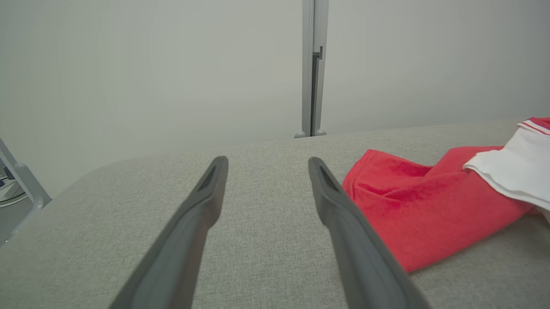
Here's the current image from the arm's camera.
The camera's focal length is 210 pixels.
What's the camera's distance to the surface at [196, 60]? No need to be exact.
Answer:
0.57 m.
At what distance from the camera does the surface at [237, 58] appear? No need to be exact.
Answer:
0.58 m.
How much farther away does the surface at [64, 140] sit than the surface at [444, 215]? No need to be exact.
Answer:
0.46 m.
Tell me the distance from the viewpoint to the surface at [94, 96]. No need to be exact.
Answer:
0.59 m.
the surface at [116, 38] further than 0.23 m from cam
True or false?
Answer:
True.
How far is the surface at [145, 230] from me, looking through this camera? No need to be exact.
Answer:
0.24 m.
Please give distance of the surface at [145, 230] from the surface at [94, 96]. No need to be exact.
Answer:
0.57 m.
